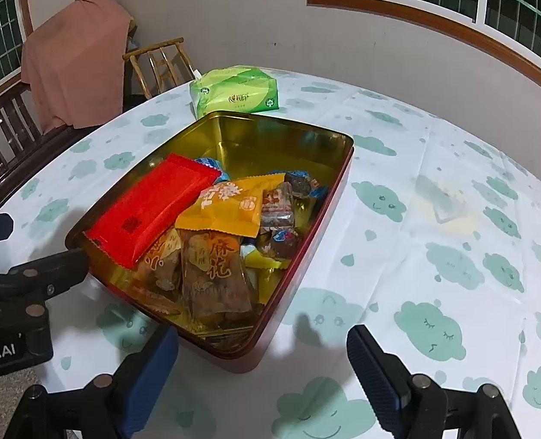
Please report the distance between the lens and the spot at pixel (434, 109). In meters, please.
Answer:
Its depth is about 0.934 m.
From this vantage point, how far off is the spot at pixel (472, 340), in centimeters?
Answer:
Its depth is about 15.4 cm.
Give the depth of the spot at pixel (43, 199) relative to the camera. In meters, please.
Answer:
Depth: 0.292 m.
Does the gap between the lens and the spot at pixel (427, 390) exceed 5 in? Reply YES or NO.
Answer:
NO
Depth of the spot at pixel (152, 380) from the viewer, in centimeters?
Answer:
I'd say 7.2 cm.
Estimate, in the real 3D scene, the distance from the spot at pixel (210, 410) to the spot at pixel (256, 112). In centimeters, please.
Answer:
Around 40.9 cm, point to point.
